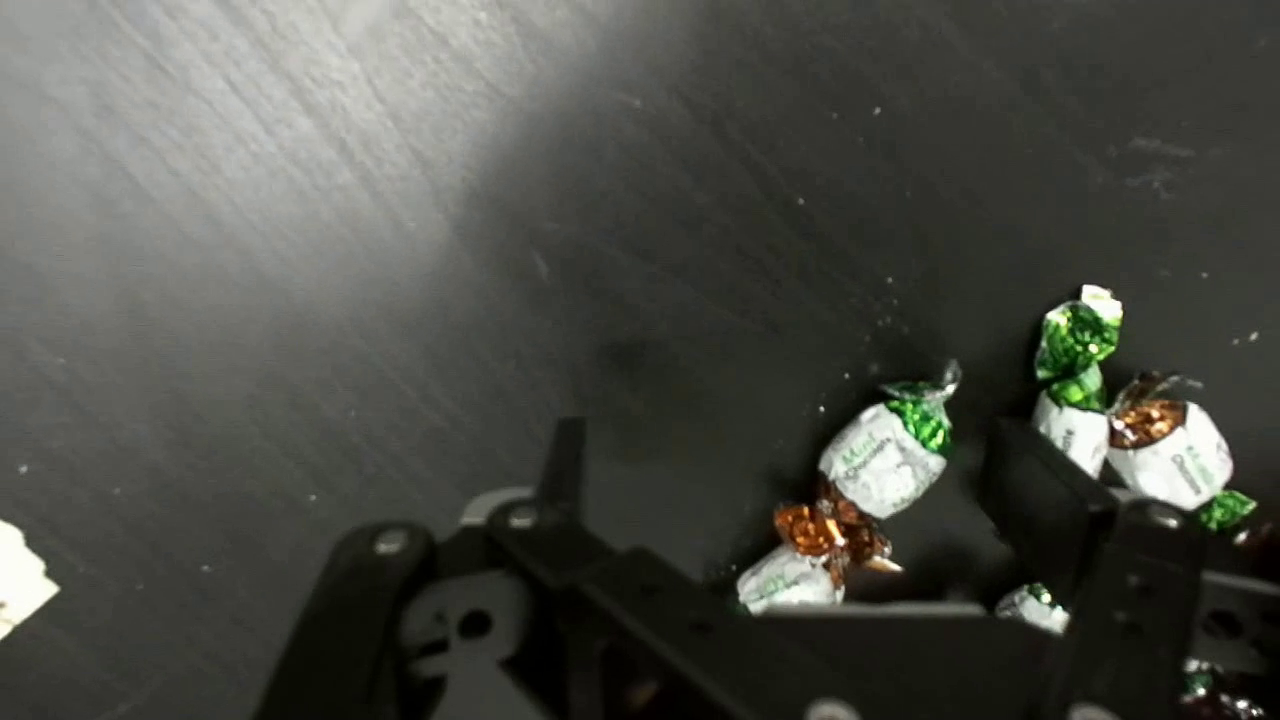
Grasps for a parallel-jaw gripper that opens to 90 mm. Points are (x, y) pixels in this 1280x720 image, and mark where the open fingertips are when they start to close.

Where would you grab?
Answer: [[813, 408], [941, 482]]

